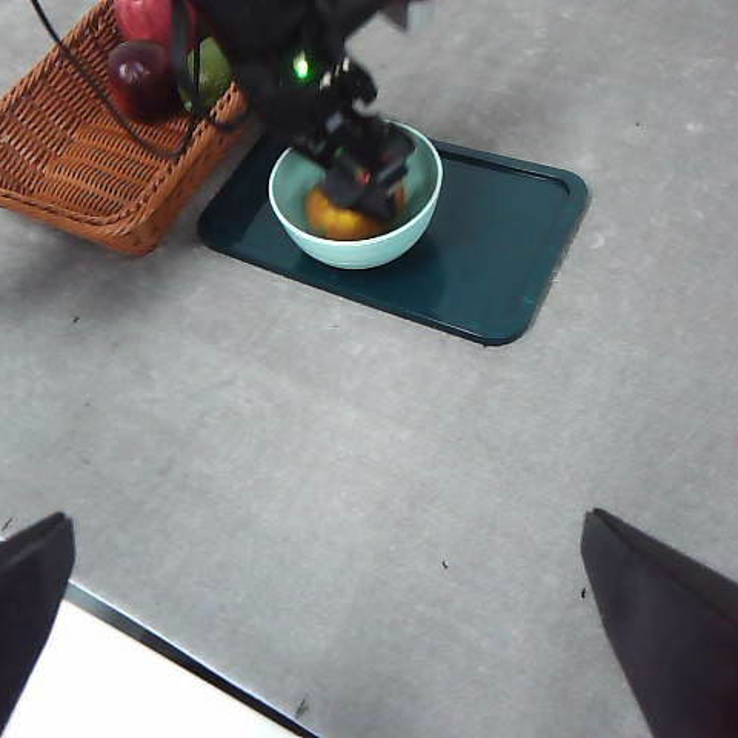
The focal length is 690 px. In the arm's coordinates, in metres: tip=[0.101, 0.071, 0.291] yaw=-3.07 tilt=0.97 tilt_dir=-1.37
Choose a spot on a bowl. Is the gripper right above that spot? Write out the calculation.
Bowl: pixel (423, 208)
Going straight down, the gripper lands at: (429, 729)
Offset right in the image ≈ 0.024 m
Offset up in the image ≈ 0.310 m
Image right, in the arm's axes = (cos(yaw), sin(yaw)) = (cos(-3.07), sin(-3.07)) = (-0.997, -0.072)
Image up, in the arm's axes = (-sin(yaw), cos(yaw)) = (0.072, -0.997)
Move = offset right · image right + offset up · image up = 0.024 · (-0.997, -0.072) + 0.310 · (0.072, -0.997) = (-0.002, -0.311) m
Goal = tip + move = (0.101, 0.071) + (-0.002, -0.311) = (0.099, -0.240) m
Length of the move = √((-0.002)² + (-0.311)²) = 0.311 m
Lined up (within 0.02 m)? 0.311 ≥ 0.02, so no
